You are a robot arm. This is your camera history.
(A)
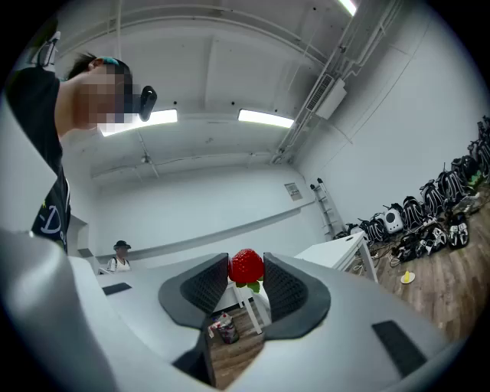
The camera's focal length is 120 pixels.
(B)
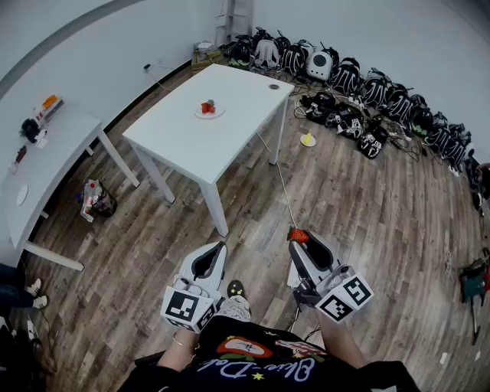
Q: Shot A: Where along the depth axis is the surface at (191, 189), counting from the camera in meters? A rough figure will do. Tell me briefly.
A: That's 2.5 meters.
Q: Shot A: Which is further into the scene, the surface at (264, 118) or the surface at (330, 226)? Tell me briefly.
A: My answer is the surface at (330, 226).
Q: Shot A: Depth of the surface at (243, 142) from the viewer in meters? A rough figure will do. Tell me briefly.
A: Approximately 2.8 meters.
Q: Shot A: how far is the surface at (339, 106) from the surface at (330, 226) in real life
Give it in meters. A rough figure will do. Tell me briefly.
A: I'd say 3.2 meters.
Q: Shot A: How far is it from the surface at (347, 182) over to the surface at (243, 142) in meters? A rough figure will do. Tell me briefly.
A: They're about 2.8 meters apart.
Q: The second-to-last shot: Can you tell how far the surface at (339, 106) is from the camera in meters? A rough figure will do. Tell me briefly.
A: It's 2.0 meters away.
